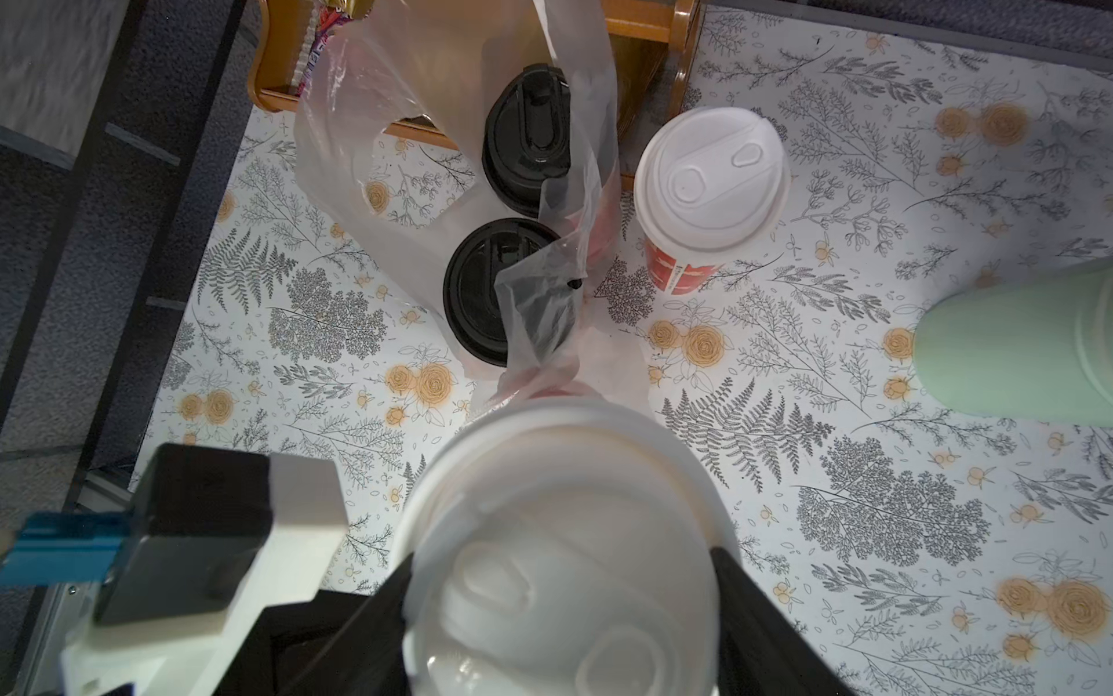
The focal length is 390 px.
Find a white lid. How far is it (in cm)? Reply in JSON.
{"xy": [713, 167], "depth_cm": 22.5}
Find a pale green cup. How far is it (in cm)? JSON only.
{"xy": [1014, 346], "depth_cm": 26.8}
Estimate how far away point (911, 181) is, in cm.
37.3
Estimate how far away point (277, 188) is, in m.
0.480
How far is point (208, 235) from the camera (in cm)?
50.6
